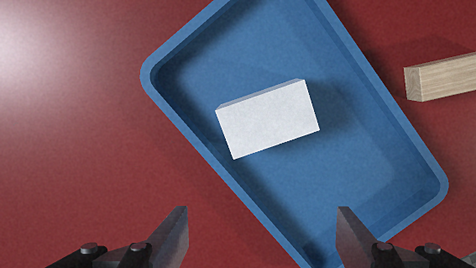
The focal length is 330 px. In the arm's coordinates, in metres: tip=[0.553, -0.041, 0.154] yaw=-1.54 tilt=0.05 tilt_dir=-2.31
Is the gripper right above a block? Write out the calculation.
Block: pixel (267, 118)
Where the gripper would land: (256, 148)
Gap right in the picture ≈ 0.007 m
Gap up in the picture ≈ 0.034 m
Picture right, in the arm's axes = (cos(yaw), sin(yaw)) = (cos(-1.54), sin(-1.54)) = (0.031, -1.000)
Picture up, in the arm's axes = (-sin(yaw), cos(yaw)) = (1.000, 0.031)
Move = gap right × picture right + gap up × picture up = 0.007 × (0.031, -1.000) + 0.034 × (1.000, 0.031) = (0.034, -0.006) m
New position = tip + move = (0.553, -0.041) + (0.034, -0.006) = (0.587, -0.047) m
Distance to move = √(0.034² + (-0.006)²) = 0.035 m
Lined up (within 0.02 m)? 0.035 ≥ 0.02, so no
